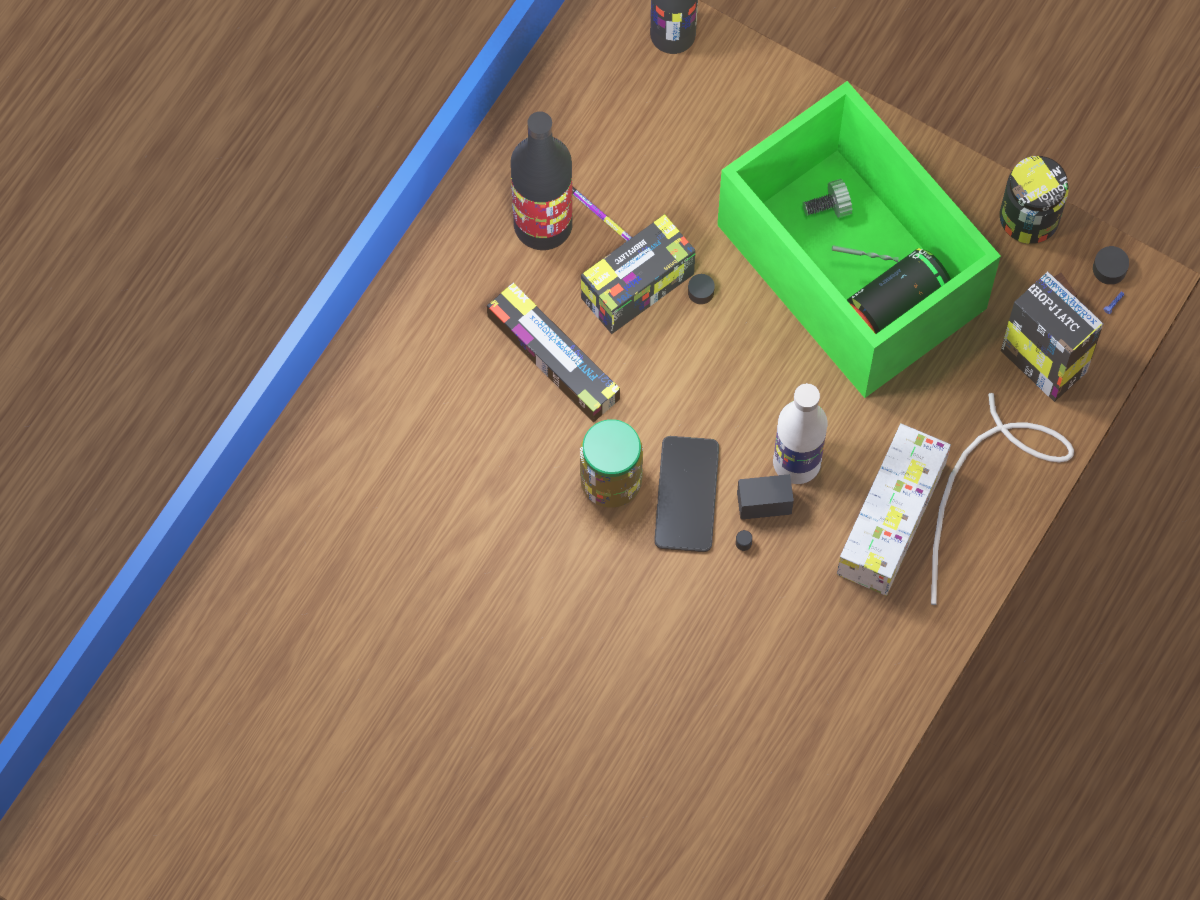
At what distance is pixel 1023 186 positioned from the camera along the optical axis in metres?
4.613

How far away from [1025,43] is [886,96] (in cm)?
23.0

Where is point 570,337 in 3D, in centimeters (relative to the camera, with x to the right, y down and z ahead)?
(-3.7, -14.3, 466.4)

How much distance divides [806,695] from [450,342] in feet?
2.105

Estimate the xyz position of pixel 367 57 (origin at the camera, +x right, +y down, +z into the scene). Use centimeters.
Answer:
(-35.1, -59.3, 555.5)

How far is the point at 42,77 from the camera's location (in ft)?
18.186

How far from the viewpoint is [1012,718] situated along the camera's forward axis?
5.200 metres

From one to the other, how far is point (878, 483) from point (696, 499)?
0.757 ft

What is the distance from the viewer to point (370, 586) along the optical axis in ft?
14.925

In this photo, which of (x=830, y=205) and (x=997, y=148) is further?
(x=997, y=148)

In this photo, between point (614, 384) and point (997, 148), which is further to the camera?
point (997, 148)

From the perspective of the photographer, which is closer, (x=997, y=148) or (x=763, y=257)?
(x=763, y=257)

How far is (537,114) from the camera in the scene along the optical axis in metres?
4.439

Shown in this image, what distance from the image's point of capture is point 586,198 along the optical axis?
472.4 centimetres

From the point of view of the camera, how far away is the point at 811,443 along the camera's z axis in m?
4.466

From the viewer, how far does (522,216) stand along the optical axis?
4.627 metres

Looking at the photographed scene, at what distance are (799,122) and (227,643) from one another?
3.146 ft
